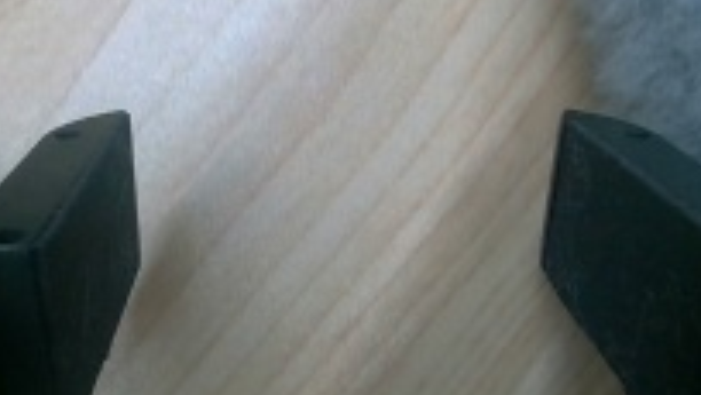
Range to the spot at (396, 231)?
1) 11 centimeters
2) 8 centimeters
1
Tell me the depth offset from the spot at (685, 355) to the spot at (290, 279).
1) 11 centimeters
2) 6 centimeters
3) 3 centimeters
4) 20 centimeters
3
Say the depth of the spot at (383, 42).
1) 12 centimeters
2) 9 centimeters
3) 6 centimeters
1
